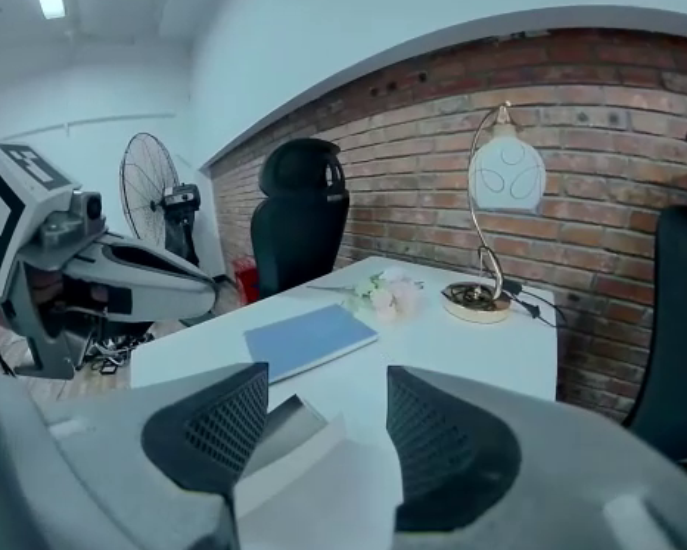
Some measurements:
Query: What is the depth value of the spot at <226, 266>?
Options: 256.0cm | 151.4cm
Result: 256.0cm
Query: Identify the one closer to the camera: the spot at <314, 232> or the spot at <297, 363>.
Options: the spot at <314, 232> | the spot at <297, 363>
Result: the spot at <297, 363>
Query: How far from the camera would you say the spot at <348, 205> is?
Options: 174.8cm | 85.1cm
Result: 85.1cm
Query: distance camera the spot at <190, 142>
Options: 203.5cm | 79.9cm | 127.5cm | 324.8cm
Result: 203.5cm
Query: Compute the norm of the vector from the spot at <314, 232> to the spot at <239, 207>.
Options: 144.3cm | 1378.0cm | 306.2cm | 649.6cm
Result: 144.3cm
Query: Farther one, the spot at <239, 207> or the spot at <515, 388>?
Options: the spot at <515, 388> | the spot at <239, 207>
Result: the spot at <239, 207>
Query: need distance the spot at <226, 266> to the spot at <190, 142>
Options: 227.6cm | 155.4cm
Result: 155.4cm
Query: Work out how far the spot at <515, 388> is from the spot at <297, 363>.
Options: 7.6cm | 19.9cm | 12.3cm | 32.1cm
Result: 32.1cm
